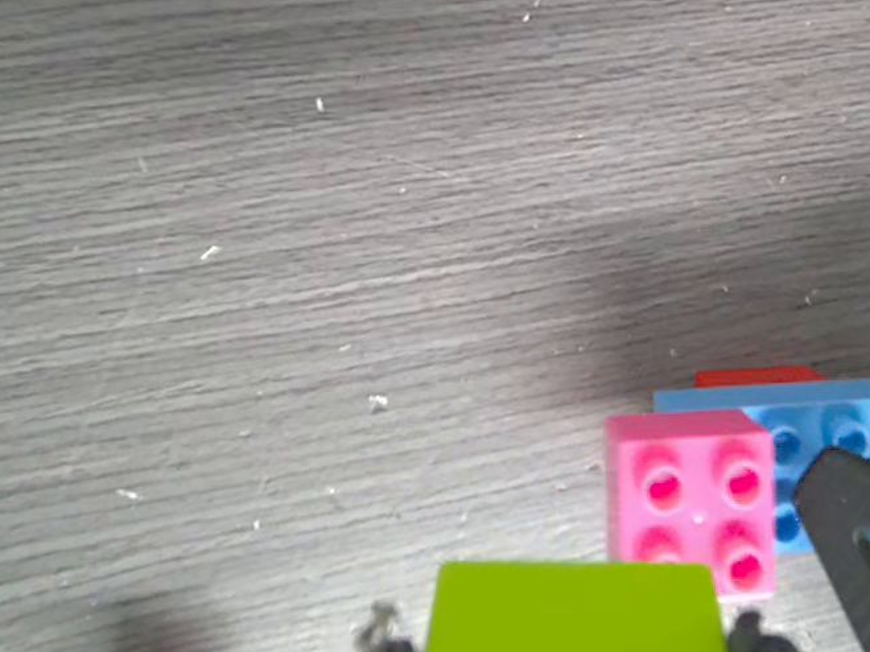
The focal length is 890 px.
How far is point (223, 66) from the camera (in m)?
0.213
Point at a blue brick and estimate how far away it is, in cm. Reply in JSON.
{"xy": [819, 417], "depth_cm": 20.0}
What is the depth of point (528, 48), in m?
0.226
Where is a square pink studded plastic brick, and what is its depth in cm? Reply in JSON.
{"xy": [687, 467], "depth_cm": 17.2}
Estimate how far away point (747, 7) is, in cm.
23.7
